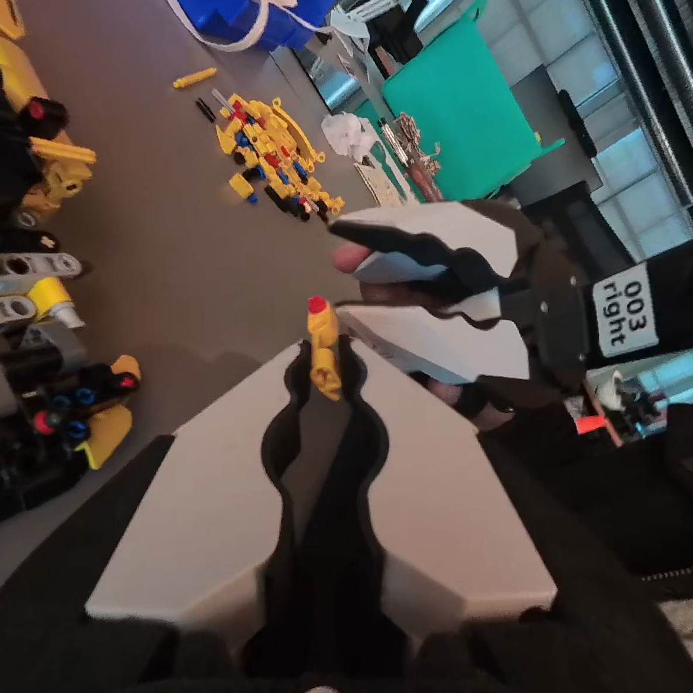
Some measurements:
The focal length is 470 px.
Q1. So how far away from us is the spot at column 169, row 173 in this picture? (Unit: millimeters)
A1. 276 millimeters or so.

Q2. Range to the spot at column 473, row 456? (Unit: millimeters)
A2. About 89 millimeters.

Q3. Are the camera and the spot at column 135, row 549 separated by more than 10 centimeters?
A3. no

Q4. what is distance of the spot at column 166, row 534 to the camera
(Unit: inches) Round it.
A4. I'd say 3 inches.

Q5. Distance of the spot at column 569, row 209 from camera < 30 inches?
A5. no

